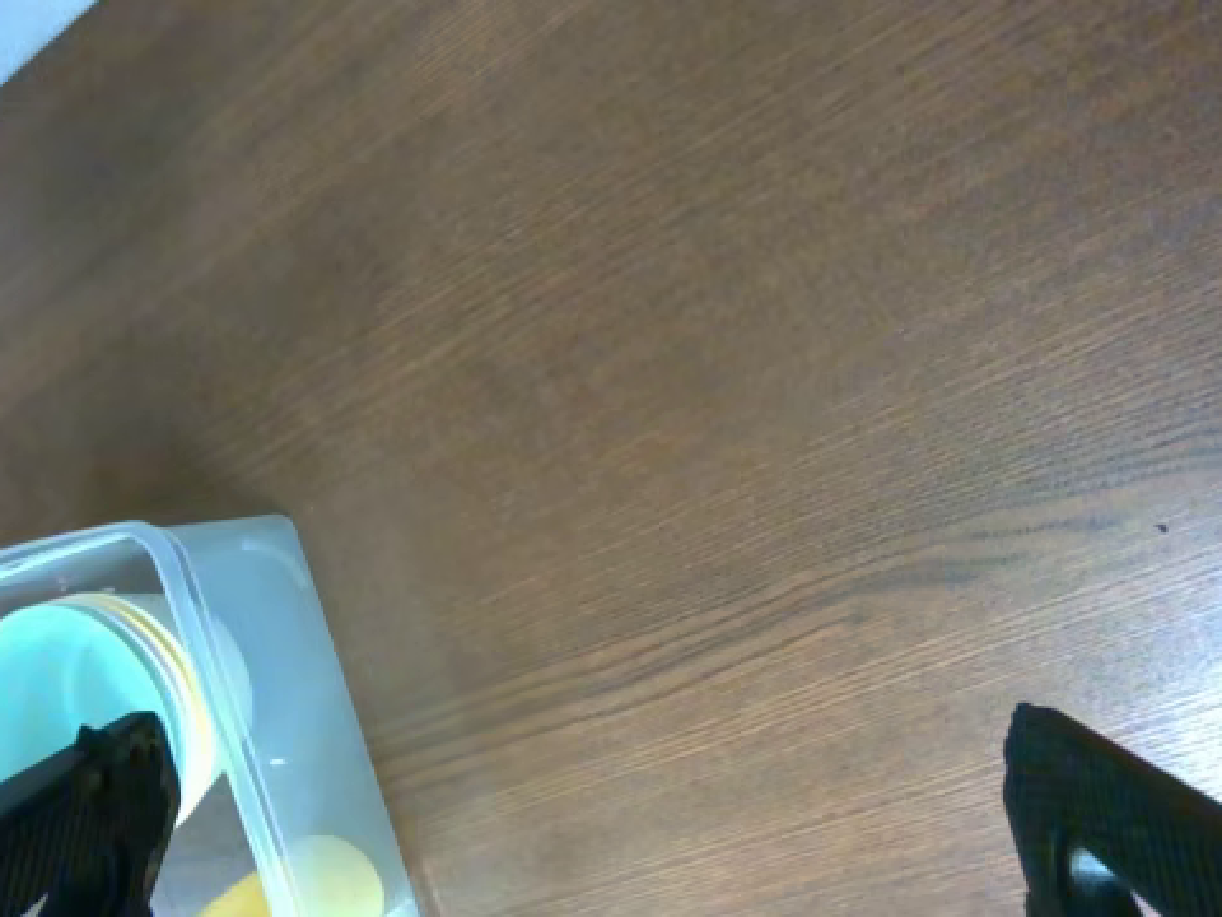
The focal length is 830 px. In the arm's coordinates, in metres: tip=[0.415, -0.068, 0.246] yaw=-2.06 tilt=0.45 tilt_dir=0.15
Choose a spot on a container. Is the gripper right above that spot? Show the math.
Container: pixel (291, 798)
Where the gripper would land: (747, 500)
Error right in the image ≈ -0.173 m
Error up in the image ≈ -0.122 m
Image right, in the arm's axes = (cos(yaw), sin(yaw)) = (cos(-2.06), sin(-2.06)) = (-0.470, -0.883)
Image up, in the arm's axes = (-sin(yaw), cos(yaw)) = (0.883, -0.470)
Move = error right × image right + error up × image up = -0.173 × (-0.470, -0.883) + (-0.122) × (0.883, -0.470) = (-0.026, 0.210) m
Target = tip + move = (0.415, -0.068) + (-0.026, 0.210) = (0.389, 0.142) m
Distance to move = √((-0.026)² + 0.210²) = 0.212 m
Lined up (within 0.02 m)? 0.212 ≥ 0.02, so no
